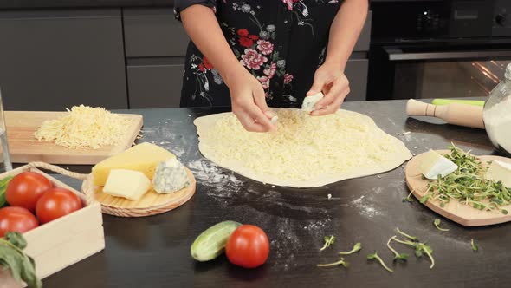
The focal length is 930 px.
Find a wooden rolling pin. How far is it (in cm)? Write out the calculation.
Location: (449, 113)
Opposite edges: (406, 107), (481, 118)
Size in the image = sqrt((481 - 406)**2 + (118 - 107)**2) = 76 px
Physical size ~ 16.0 cm
Distance from the camera = focal length * physical size / size in the image = 930 * 16.0 / 76 = 195.8 cm
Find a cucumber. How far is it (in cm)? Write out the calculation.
Location: (212, 241)
Opposite edges: (193, 258), (237, 222)
Size in the image = sqrt((237 - 193)**2 + (258 - 222)**2) = 57 px
Physical size ~ 8.9 cm
Distance from the camera = focal length * physical size / size in the image = 930 * 8.9 / 57 = 145.2 cm
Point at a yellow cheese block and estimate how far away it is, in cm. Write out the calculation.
Location: (132, 161)
Opposite edges: (93, 173), (172, 153)
Size in the image = sqrt((172 - 93)**2 + (173 - 153)**2) = 81 px
Physical size ~ 14.6 cm
Distance from the camera = focal length * physical size / size in the image = 930 * 14.6 / 81 = 167.6 cm
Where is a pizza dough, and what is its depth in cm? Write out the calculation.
Location: (301, 148)
Opposite edges: (199, 145), (409, 152)
Size in the image = sqrt((409 - 199)**2 + (152 - 145)**2) = 210 px
Physical size ~ 41.2 cm
Distance from the camera = focal length * physical size / size in the image = 930 * 41.2 / 210 = 182.5 cm
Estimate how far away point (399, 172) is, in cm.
175.9
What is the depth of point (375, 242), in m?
1.513
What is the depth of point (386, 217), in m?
1.589
